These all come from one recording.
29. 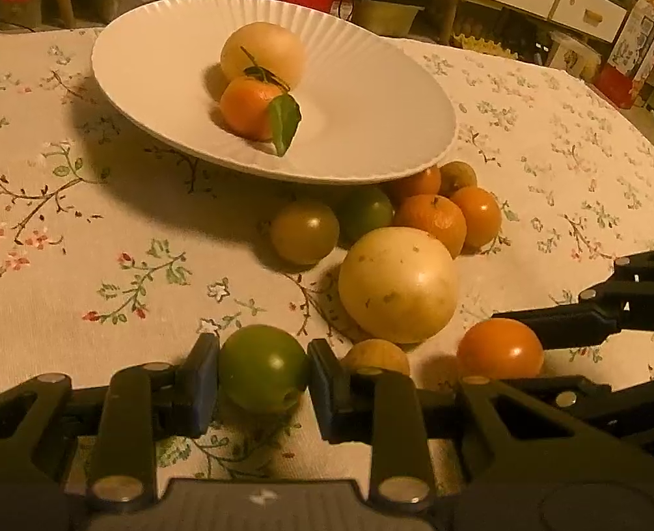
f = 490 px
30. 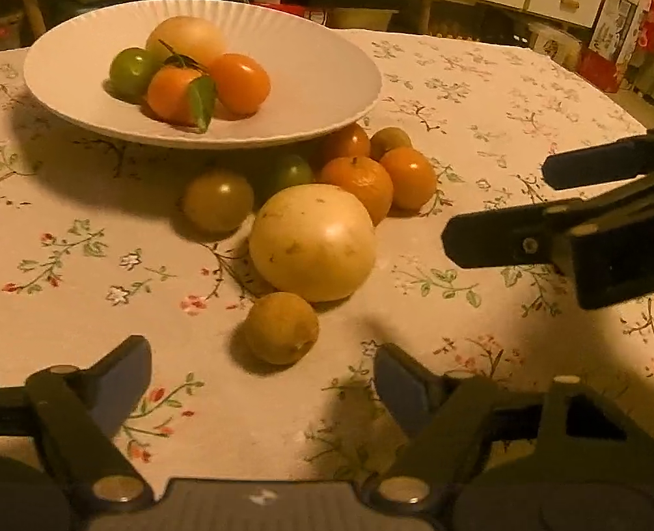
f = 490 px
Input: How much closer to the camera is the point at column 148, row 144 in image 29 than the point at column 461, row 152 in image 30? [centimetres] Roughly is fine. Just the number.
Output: 7
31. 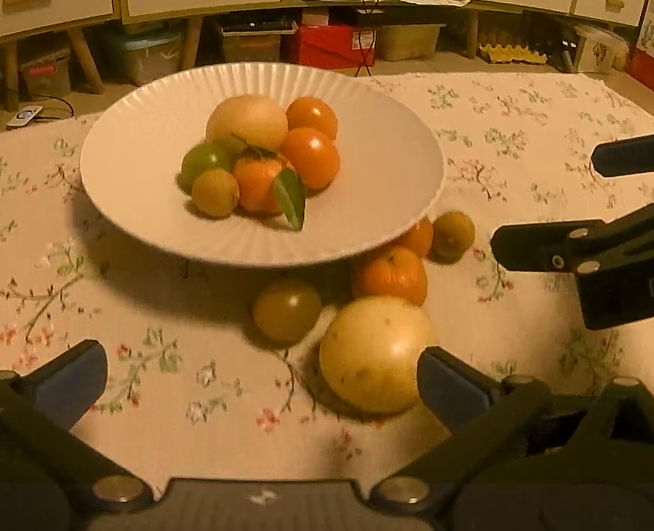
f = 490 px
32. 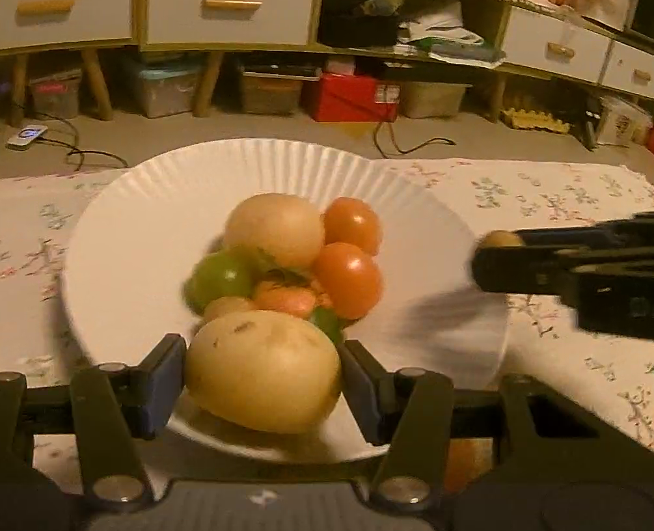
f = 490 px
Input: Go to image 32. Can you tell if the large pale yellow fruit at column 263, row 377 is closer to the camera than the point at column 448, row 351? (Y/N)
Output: Y
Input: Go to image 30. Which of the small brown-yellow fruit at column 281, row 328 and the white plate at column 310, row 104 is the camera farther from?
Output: white plate
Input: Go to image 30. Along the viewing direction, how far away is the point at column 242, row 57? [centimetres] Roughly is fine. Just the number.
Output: 26
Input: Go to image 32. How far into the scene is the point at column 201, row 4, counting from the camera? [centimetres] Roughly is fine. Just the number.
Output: 89
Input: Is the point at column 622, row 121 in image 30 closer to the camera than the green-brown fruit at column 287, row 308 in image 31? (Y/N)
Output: N
